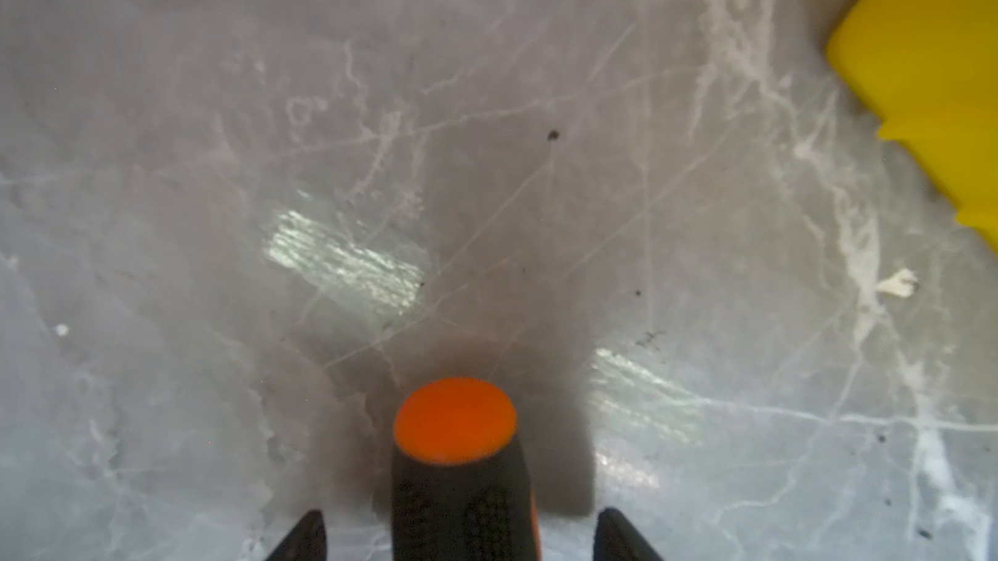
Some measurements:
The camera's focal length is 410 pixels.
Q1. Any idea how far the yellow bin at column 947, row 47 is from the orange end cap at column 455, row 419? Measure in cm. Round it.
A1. 9 cm

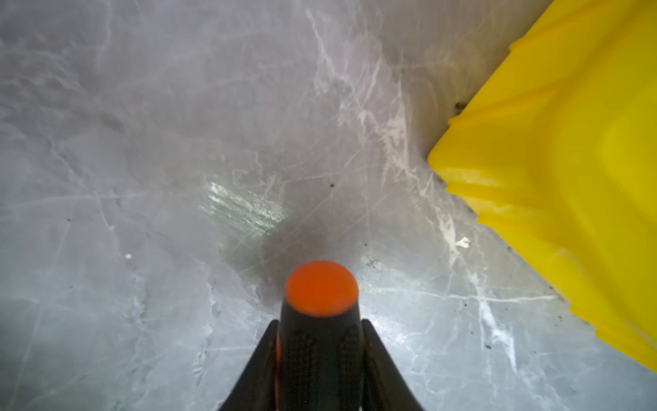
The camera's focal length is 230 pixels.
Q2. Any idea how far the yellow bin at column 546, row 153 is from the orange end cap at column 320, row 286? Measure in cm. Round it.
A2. 6 cm

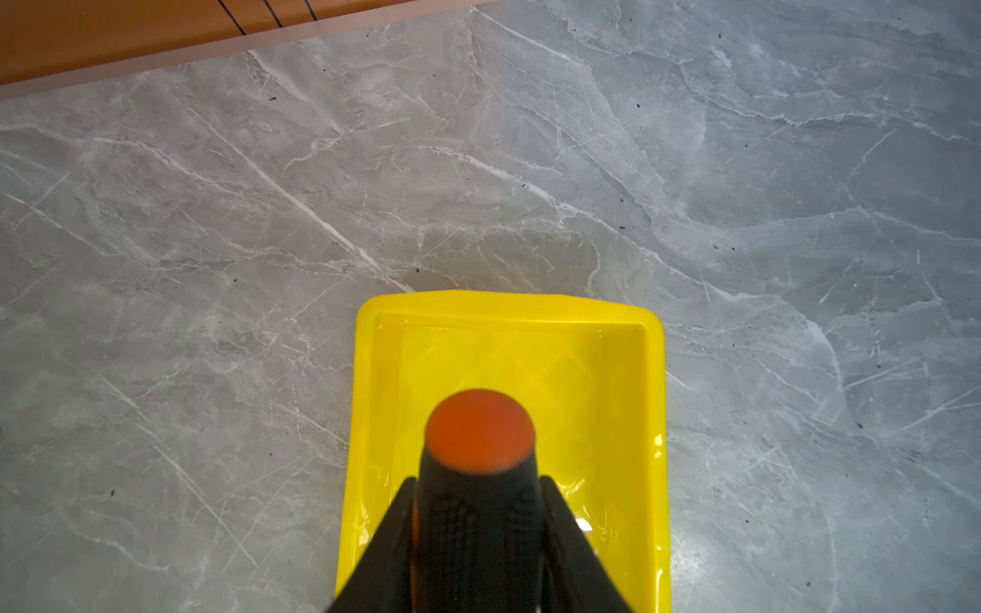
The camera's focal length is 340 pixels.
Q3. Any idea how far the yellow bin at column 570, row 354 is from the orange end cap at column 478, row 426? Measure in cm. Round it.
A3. 21 cm

